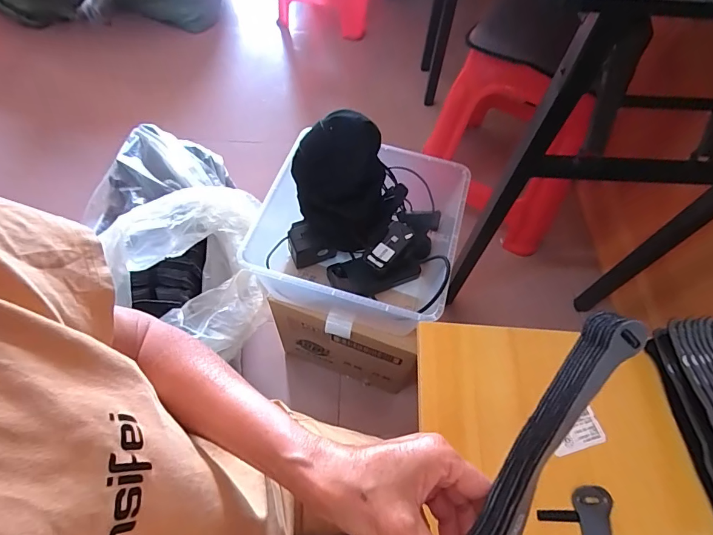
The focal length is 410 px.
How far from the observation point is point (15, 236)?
221 mm

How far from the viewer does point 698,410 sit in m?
0.412

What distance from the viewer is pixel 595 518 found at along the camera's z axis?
0.378m

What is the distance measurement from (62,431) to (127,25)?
6.685 ft

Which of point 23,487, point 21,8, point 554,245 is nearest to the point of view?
point 23,487

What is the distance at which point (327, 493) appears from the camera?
0.233m

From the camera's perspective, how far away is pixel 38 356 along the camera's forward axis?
0.611 ft

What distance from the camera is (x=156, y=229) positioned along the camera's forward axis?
661mm

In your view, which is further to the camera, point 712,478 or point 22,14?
point 22,14

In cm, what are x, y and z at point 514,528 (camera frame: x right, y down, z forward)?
(9.1, 14.9, 23.4)

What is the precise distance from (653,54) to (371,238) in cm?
90.7

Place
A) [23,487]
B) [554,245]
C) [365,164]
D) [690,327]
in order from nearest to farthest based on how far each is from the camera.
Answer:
[23,487]
[690,327]
[365,164]
[554,245]

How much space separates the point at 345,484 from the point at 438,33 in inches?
54.03

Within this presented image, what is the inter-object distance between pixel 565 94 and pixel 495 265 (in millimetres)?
709

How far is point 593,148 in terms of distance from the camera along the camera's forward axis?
58.6cm

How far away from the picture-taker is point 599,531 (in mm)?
374

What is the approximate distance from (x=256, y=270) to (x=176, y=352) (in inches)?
9.96

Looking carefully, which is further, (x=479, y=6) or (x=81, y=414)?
(x=479, y=6)

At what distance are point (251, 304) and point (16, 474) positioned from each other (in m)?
0.644

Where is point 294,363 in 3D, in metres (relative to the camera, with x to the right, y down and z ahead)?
(-0.146, 0.226, 0.961)

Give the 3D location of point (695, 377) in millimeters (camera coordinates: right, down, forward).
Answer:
(343, 111, 414)

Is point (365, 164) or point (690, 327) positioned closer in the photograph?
point (690, 327)

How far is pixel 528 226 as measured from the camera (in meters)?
1.091
